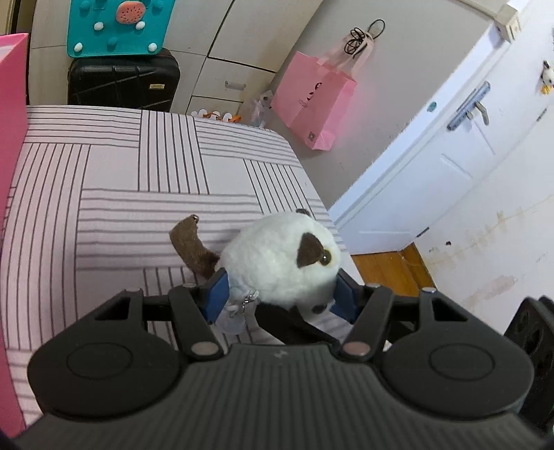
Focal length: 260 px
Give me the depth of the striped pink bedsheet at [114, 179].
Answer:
0.201 m
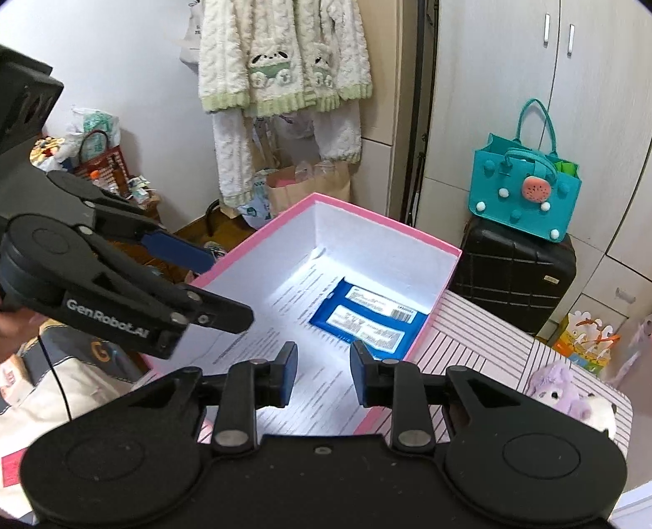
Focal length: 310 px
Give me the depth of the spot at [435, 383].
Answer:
0.087 m
